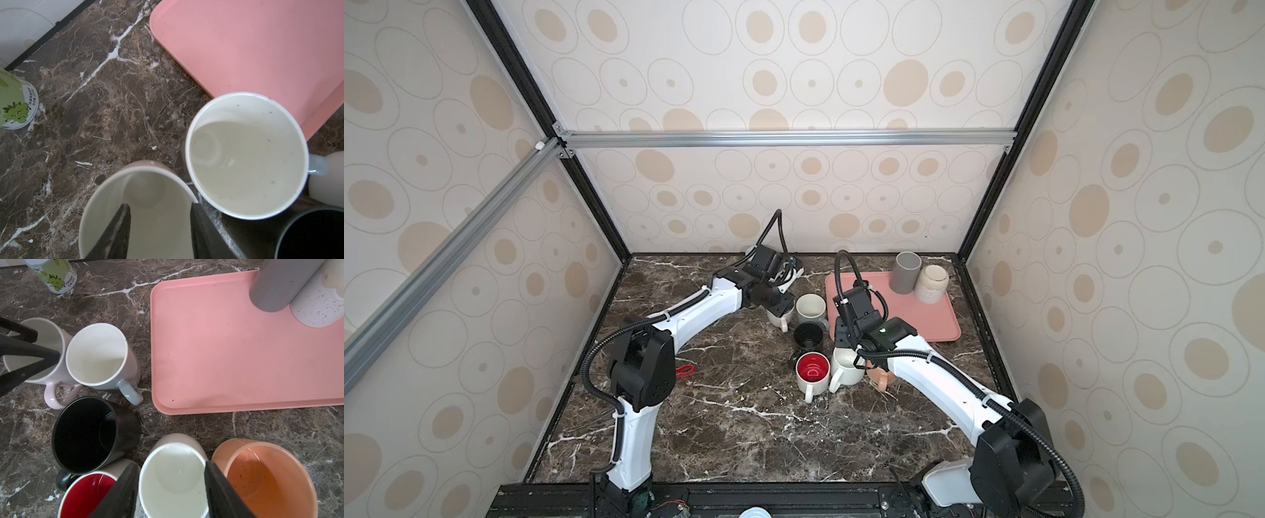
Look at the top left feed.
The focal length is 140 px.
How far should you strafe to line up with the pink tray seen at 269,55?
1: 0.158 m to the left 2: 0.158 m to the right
2: 0.158 m to the right
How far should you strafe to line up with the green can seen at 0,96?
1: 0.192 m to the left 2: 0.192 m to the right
1: 0.192 m to the left
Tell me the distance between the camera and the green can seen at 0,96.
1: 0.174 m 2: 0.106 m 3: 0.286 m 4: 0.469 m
1: 0.174 m
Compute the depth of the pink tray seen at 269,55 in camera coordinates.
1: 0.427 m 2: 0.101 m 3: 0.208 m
3: 0.208 m
